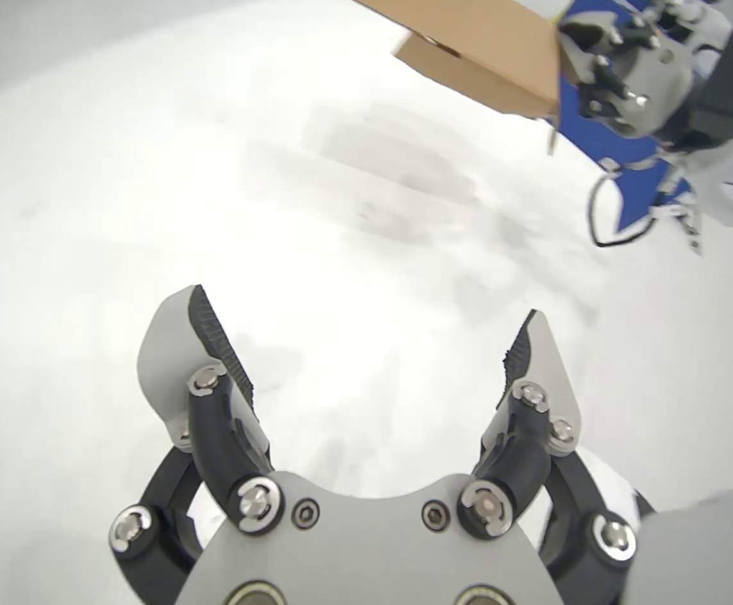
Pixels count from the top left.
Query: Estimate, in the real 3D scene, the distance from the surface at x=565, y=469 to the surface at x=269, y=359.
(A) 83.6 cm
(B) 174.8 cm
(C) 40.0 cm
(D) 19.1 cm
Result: D
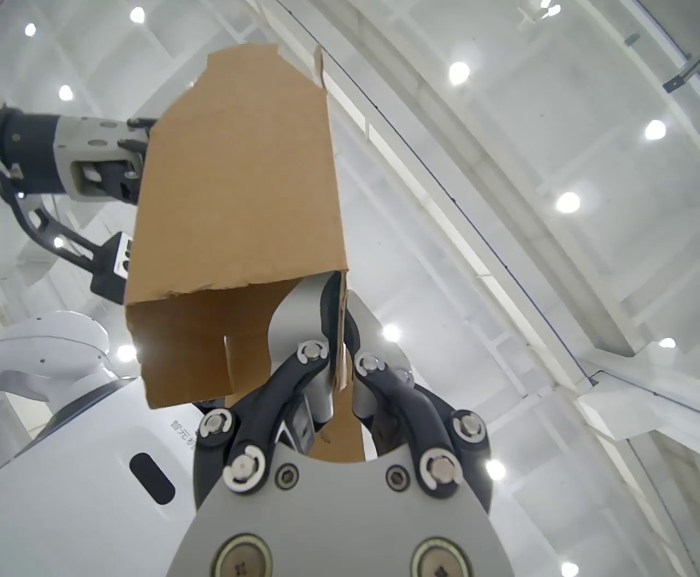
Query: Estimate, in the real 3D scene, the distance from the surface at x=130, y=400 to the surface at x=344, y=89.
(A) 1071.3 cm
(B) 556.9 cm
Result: B
